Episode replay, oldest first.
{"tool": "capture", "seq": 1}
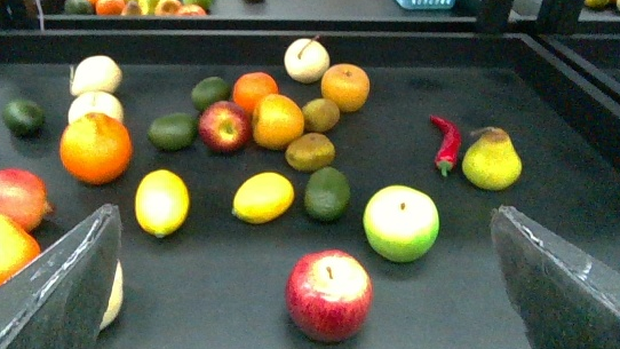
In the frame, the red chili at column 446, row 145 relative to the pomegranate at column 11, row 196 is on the right.
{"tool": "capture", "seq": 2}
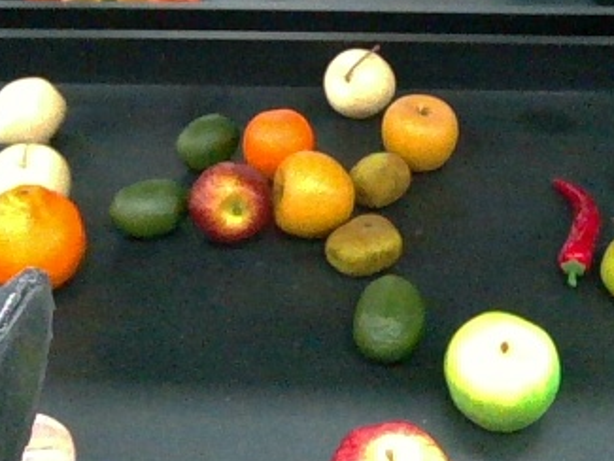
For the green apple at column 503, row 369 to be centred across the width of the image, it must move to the left.
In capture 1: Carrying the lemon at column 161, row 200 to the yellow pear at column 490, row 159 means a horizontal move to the right in the frame.
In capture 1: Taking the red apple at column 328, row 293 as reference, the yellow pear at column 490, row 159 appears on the right side in the photo.
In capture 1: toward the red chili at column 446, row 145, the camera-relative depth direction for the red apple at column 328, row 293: farther
